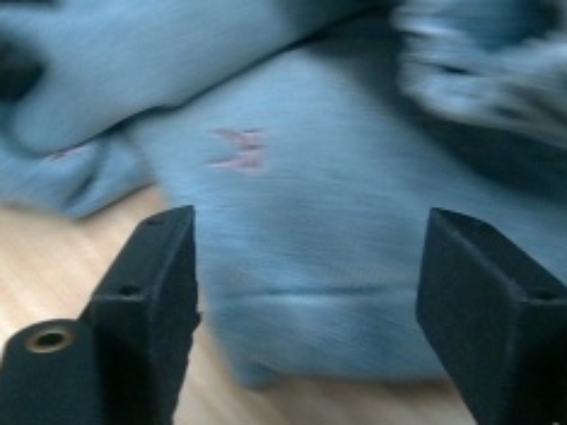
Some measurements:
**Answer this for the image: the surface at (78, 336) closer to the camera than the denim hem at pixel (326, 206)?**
yes

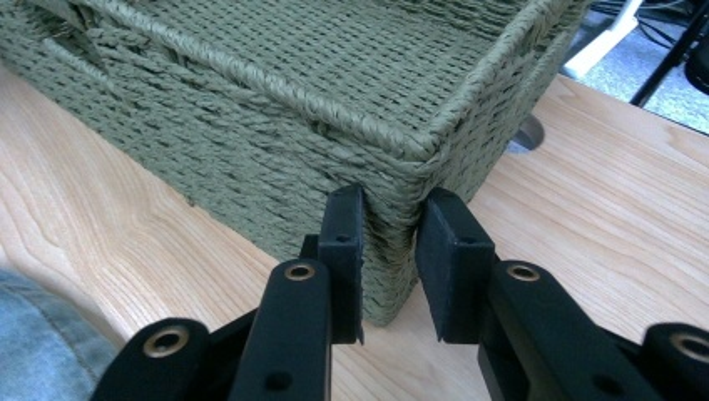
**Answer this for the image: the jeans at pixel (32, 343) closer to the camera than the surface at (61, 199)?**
yes

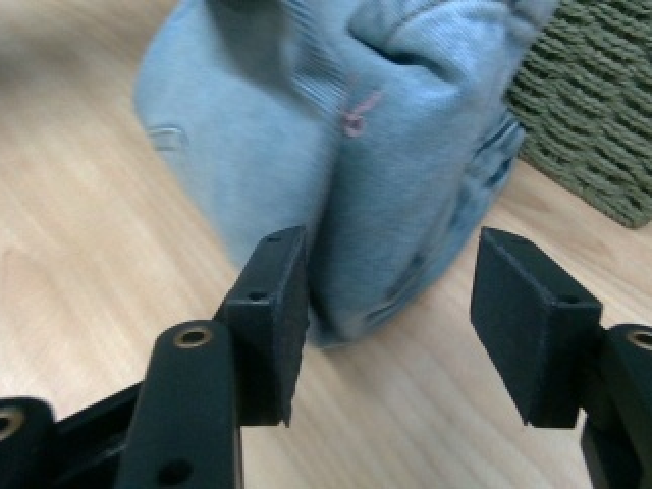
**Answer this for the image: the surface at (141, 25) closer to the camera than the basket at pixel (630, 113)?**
no

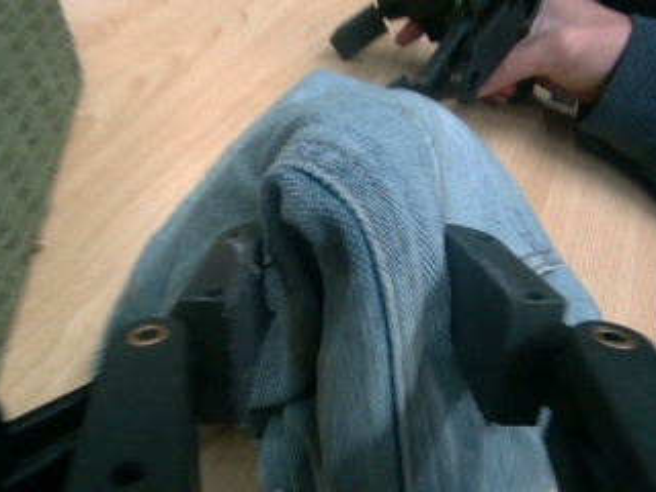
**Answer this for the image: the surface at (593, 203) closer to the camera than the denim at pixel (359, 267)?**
no

